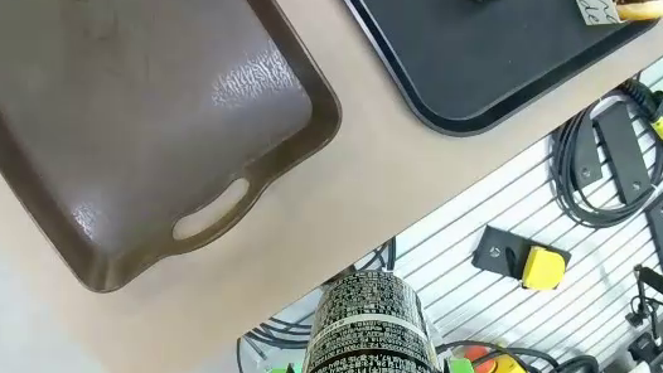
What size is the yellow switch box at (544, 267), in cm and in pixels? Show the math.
Actual span ≈ 6.0 cm
Endpoints: (537, 290), (551, 250)
Apparent span = √((551 - 537)² + (290 - 250)²) = 42 px
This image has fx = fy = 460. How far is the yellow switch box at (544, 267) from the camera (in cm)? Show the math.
Distance from the camera = focal length · actual span / apparent span = 460 · 6.0 / 42 = 65.7 cm
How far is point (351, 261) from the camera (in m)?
0.437
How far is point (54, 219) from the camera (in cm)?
36.1
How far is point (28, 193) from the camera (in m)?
0.341
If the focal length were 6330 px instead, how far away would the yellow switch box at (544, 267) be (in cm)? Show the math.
Distance from the camera = focal length · actual span / apparent span = 6330 · 6.0 / 42 = 904.3 cm
